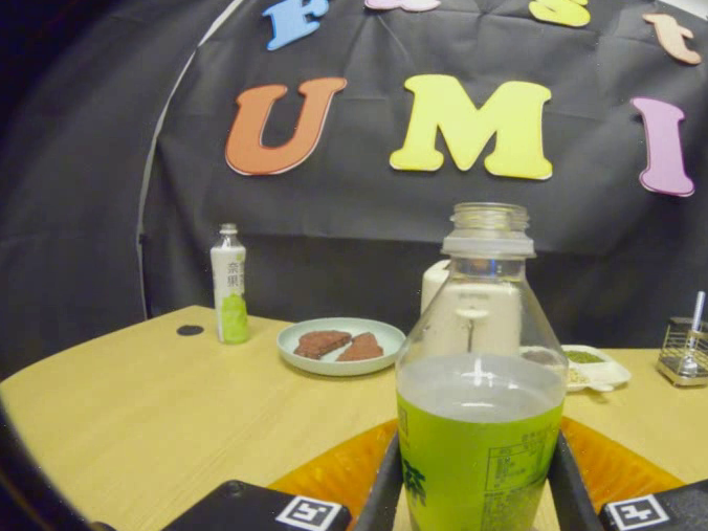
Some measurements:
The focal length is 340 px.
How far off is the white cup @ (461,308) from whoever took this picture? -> Roughly 3.9 in.
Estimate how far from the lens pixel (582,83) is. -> Estimated at 21.7 in.
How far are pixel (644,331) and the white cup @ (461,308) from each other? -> 28.3 in
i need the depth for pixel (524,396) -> The depth is 3.2 in.
